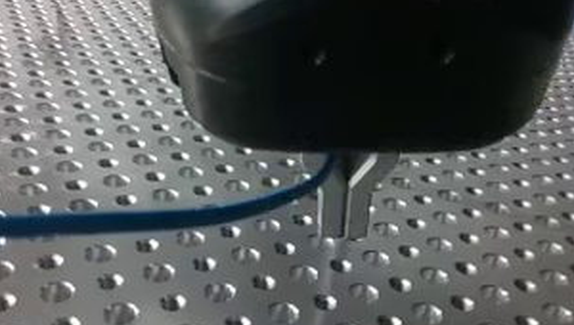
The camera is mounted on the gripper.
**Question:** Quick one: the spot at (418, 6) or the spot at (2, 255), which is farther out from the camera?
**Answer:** spot at (2, 255)

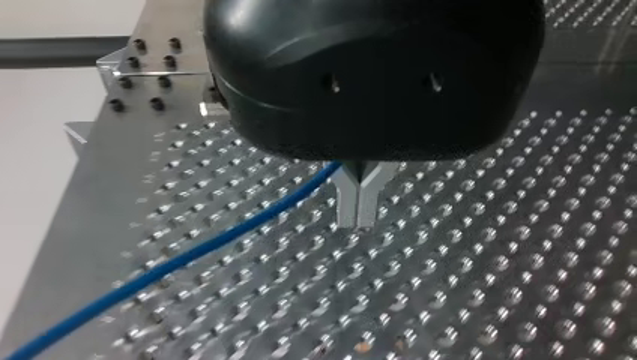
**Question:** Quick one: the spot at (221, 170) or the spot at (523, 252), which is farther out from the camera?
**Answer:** spot at (221, 170)

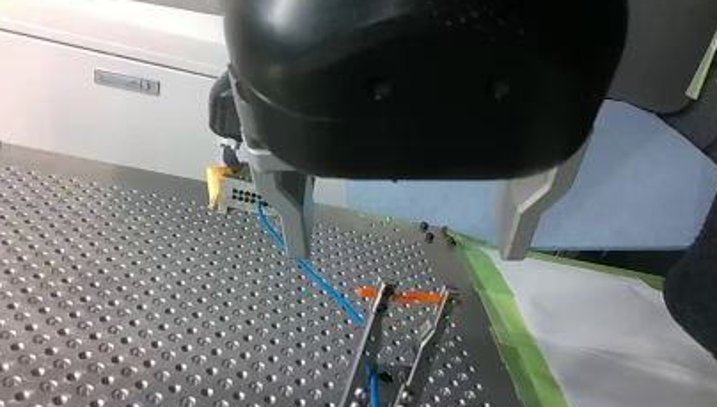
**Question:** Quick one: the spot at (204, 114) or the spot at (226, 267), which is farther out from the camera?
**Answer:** spot at (204, 114)

